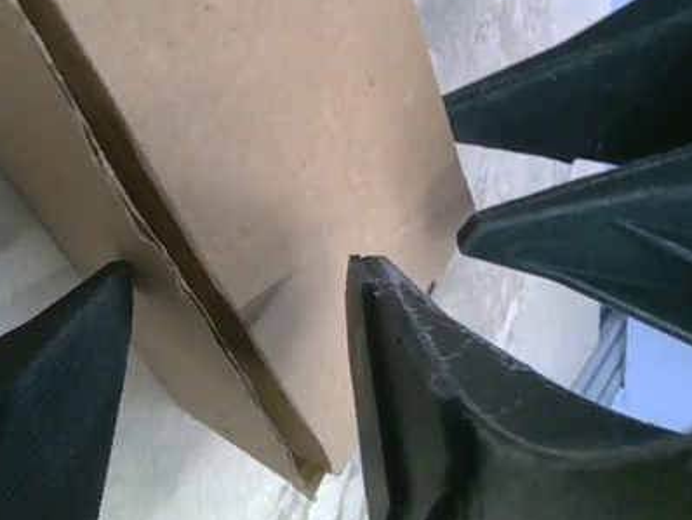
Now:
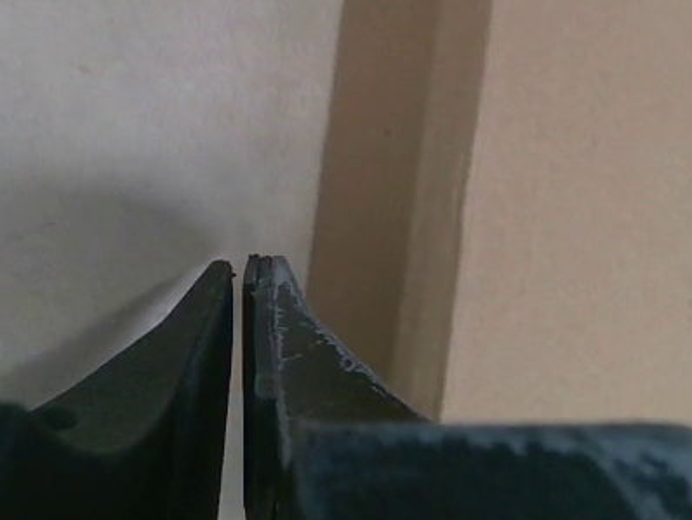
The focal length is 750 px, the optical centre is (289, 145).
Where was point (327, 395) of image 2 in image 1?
on the gripper
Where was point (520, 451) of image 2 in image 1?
on the gripper
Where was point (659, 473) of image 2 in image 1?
on the gripper
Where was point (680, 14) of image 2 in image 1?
out of view
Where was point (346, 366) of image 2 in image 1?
on the gripper
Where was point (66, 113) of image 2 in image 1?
out of view
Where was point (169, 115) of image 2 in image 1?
out of view
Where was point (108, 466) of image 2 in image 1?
on the gripper
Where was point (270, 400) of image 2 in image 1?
on the gripper
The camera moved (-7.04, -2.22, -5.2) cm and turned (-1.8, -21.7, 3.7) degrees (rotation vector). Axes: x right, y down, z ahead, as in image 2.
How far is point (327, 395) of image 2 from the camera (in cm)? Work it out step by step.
Same point in image 1: it moves with the camera, so can't triangulate
Estimated depth ≈ 8.2 cm
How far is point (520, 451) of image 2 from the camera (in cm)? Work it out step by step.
Same point in image 1: it moves with the camera, so can't triangulate
Estimated depth ≈ 3.3 cm
